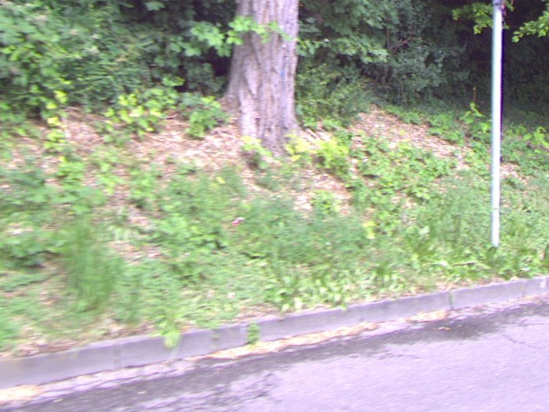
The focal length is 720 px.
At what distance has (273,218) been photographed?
6.38m

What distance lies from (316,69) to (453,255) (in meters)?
3.45

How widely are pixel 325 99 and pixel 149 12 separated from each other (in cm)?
252

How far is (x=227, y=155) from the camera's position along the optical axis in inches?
280

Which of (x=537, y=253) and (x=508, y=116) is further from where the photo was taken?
(x=508, y=116)

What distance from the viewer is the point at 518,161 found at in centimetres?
1011

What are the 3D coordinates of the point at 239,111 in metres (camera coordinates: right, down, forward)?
(-0.37, -0.94, 7.50)

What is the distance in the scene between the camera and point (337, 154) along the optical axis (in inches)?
305

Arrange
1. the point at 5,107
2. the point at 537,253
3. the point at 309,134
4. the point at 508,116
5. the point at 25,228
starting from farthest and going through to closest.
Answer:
the point at 508,116, the point at 309,134, the point at 537,253, the point at 5,107, the point at 25,228

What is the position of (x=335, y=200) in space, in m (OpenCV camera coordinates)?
(0.58, -0.06, 7.18)

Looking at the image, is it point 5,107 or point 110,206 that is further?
point 5,107

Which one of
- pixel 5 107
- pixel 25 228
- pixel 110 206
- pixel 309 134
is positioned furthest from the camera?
pixel 309 134

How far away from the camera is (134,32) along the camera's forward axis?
7484mm

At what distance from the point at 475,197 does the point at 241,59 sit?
9.99 feet

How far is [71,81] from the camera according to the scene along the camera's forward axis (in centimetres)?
718

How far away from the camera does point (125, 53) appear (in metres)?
7.47

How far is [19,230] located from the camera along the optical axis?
17.1 feet

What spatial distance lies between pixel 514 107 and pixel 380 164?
6555 mm

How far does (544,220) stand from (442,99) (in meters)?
4.58

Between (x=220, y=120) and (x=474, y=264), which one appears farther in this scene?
(x=220, y=120)

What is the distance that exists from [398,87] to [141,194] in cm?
630

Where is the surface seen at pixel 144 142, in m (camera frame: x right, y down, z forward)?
(-1.29, -0.59, 7.01)

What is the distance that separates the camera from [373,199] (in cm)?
706
